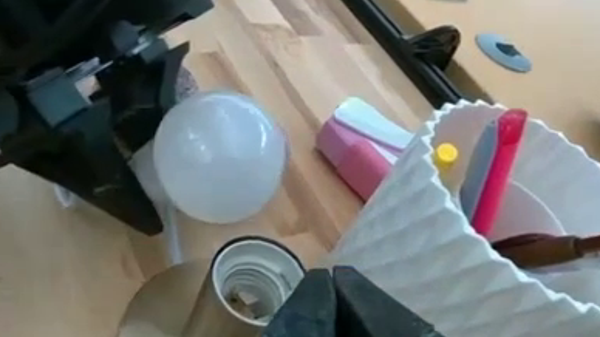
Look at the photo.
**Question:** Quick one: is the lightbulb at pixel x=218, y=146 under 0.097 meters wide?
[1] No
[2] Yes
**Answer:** 2

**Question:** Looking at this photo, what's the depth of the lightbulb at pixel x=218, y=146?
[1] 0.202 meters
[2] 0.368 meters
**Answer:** 1

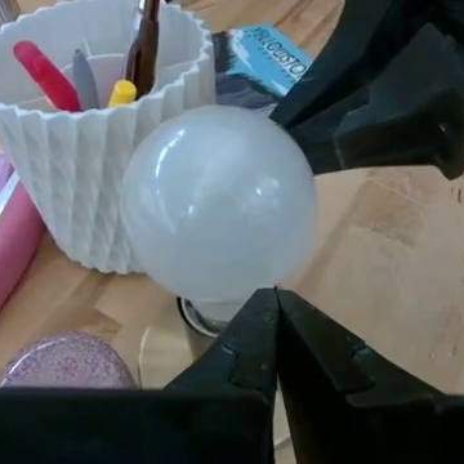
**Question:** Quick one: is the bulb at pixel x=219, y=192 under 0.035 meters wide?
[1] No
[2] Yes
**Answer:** 1

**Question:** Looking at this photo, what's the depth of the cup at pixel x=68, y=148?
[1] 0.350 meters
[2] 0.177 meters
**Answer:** 2

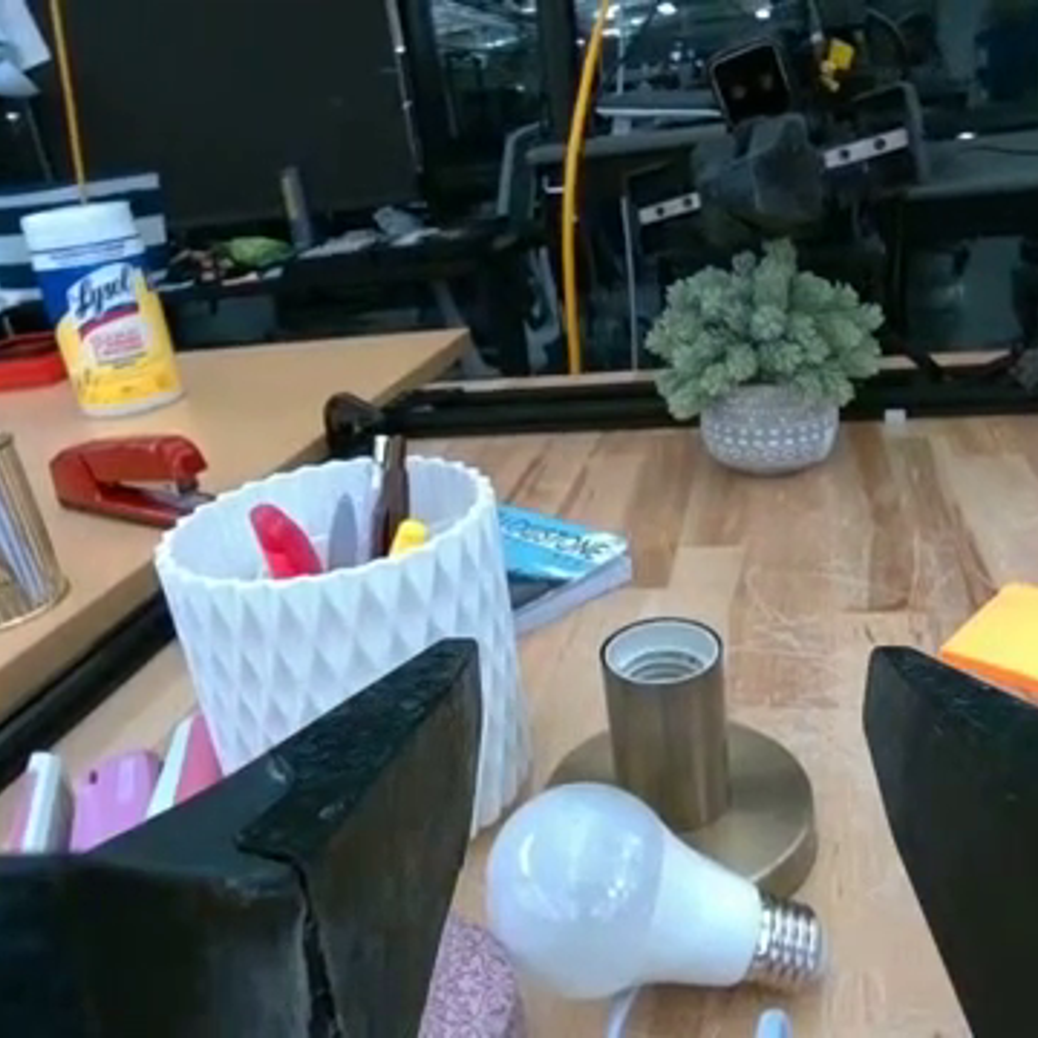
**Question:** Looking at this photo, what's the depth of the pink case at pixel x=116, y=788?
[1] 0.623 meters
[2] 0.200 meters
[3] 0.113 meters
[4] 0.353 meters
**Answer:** 4

